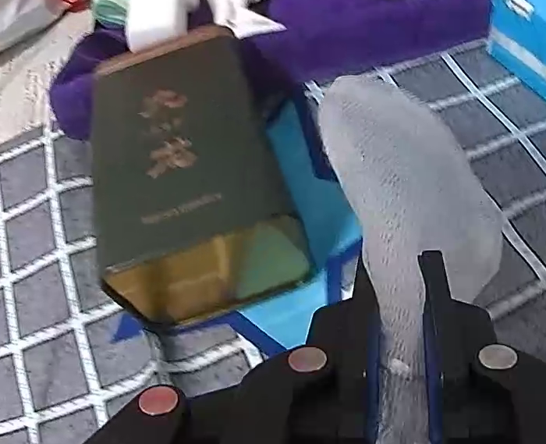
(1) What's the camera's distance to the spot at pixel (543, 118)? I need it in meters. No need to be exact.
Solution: 0.23 m
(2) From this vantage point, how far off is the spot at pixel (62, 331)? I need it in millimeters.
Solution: 223 mm
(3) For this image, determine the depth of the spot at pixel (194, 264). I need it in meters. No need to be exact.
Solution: 0.18 m
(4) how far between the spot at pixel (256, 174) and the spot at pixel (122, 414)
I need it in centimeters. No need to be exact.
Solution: 11 cm
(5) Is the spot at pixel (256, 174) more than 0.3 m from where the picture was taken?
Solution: no
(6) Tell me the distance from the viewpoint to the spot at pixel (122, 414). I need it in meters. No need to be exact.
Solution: 0.08 m
